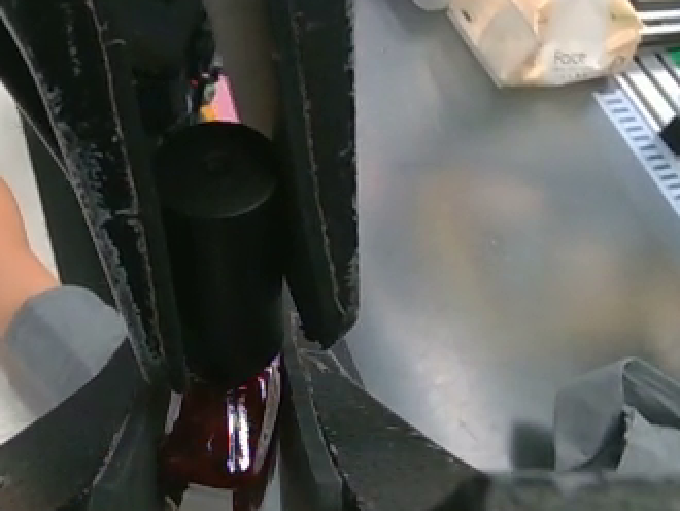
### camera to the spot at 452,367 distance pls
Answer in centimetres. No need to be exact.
55

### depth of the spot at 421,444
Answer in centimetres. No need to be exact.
9

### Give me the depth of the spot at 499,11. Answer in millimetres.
706

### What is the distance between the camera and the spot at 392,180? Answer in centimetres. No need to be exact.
63

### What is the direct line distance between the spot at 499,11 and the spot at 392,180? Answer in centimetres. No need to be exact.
20

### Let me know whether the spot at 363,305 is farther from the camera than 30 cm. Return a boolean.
True

